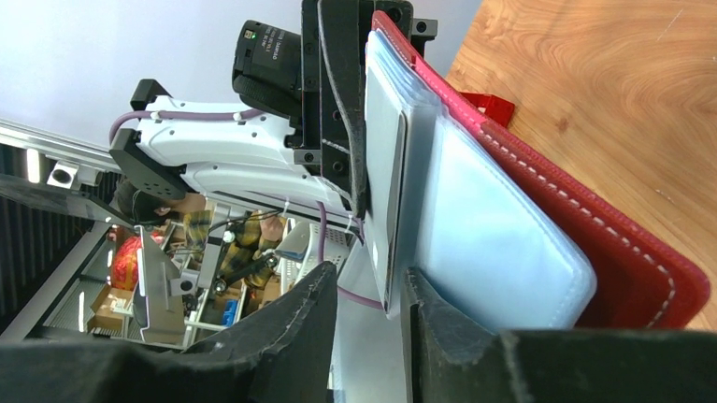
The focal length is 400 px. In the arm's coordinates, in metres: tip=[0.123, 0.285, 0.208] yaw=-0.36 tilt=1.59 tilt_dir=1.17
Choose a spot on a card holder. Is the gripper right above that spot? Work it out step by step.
Card holder: pixel (653, 285)
Spot straight below the gripper: (383, 274)
Error right in the image ≈ 0.077 m
Error up in the image ≈ -0.045 m
Image right, in the arm's axes = (cos(yaw), sin(yaw)) = (cos(-0.36), sin(-0.36)) = (0.936, -0.352)
Image up, in the arm's axes = (-sin(yaw), cos(yaw)) = (0.352, 0.936)
Move = error right · image right + error up · image up = 0.077 · (0.936, -0.352) + (-0.045) · (0.352, 0.936) = (0.056, -0.069) m
Target = tip + move = (0.123, 0.285) + (0.056, -0.069) = (0.179, 0.216) m
Distance to move = √(0.056² + (-0.069)²) = 0.089 m
Lined up (within 0.02 m)? 0.089 ≥ 0.02, so no
